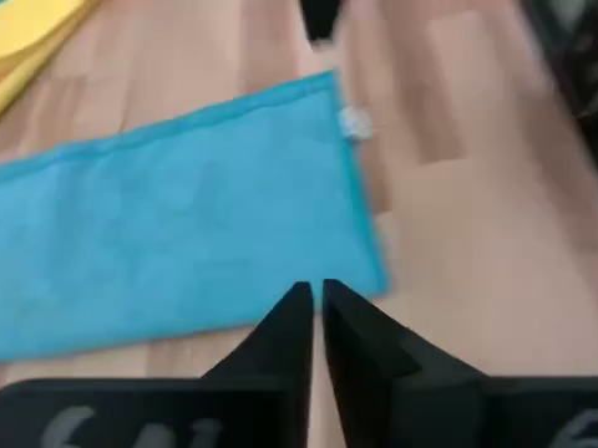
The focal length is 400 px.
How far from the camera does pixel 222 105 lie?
27.7 cm

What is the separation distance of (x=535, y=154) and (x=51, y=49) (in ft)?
1.268

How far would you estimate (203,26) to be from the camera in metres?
0.324

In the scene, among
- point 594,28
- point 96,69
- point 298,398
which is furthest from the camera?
point 96,69

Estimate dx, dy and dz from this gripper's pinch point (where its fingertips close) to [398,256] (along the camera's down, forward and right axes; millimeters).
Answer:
(-4, 94, 45)

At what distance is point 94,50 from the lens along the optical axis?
342 millimetres

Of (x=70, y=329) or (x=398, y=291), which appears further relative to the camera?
(x=70, y=329)

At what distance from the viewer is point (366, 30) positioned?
283mm

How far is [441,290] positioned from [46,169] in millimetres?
277

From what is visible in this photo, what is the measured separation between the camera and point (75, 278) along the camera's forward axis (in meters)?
0.236

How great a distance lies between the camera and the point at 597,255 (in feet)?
0.610

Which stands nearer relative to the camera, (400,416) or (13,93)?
(400,416)

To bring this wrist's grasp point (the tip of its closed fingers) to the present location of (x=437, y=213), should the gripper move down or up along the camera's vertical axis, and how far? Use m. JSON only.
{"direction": "up", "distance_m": 0.026}

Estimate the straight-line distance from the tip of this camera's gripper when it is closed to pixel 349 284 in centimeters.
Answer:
9.5

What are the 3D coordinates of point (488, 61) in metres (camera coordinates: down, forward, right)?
(-0.098, 0.248, 0.114)

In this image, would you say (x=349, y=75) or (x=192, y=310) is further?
(x=349, y=75)

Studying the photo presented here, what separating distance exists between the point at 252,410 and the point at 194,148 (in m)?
0.248

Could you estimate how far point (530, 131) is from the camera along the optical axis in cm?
22.1

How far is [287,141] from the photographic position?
0.252 m

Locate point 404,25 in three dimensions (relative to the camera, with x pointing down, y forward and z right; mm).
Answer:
(-135, 278, 71)

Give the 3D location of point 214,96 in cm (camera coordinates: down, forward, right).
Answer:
(-9.0, 28.4, -6.0)

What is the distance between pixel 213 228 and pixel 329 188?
71 millimetres

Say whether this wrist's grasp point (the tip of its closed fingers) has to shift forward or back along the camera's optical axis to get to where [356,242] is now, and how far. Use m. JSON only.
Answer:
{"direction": "forward", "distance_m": 0.102}

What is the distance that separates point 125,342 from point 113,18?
0.302 meters

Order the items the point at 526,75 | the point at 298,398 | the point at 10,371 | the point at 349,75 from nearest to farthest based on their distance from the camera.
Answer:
the point at 298,398
the point at 10,371
the point at 526,75
the point at 349,75

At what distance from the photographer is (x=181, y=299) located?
21.6 cm

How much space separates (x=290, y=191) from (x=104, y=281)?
122 millimetres
